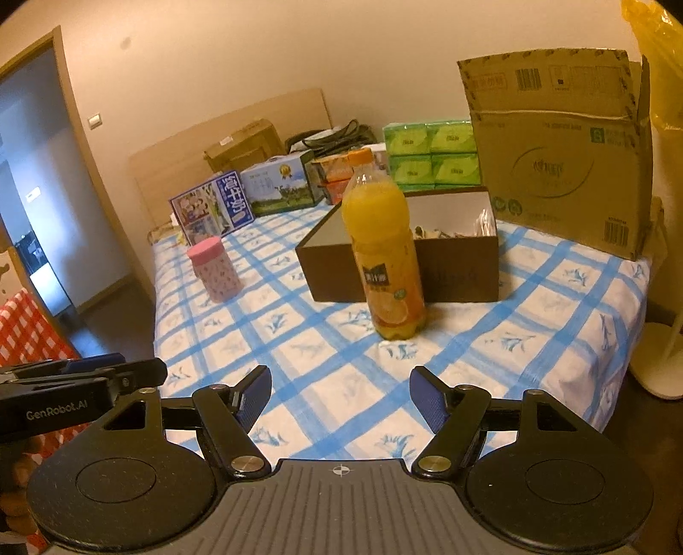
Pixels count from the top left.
Prompt: Report the depth value at the spot at pixel x=584, y=255. Tell me briefly.
Response: 486 millimetres.

Prompt: Give me the depth of the spot at pixel x=146, y=258. Tell me briefly.
Response: The spot at pixel x=146, y=258 sits about 1736 millimetres away.

Prompt: If you measured from the camera, would the spot at pixel x=208, y=249 or the spot at pixel x=387, y=88 be closer? Tell me briefly.
Response: That would be the spot at pixel x=208, y=249.

Prompt: How far away from the viewer does the spot at pixel x=232, y=478 sit? Tell me briefly.
Response: About 54 millimetres.

Prompt: Which is closer: the spot at pixel x=544, y=181, the spot at pixel x=415, y=120? Tell me briefly.
Response: The nearer one is the spot at pixel x=544, y=181.

